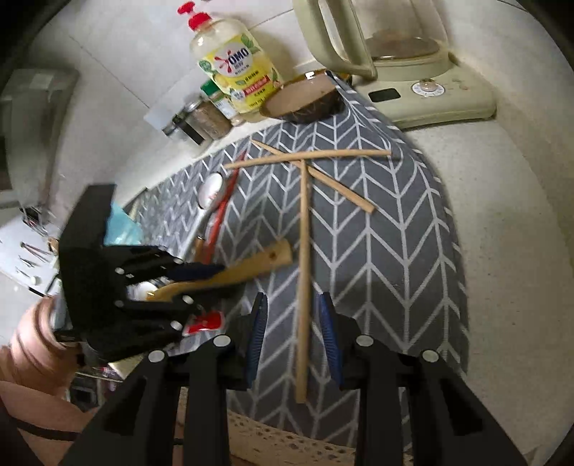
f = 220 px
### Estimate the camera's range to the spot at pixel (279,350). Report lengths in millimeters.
around 159 mm

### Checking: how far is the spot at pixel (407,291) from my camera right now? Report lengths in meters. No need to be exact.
around 0.13 m

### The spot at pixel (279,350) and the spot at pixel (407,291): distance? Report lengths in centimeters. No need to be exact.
around 11 cm

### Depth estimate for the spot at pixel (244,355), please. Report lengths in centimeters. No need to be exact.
around 7 cm

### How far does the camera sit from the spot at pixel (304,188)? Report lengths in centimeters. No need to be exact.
around 21 cm

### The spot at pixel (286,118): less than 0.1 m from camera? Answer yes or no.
no

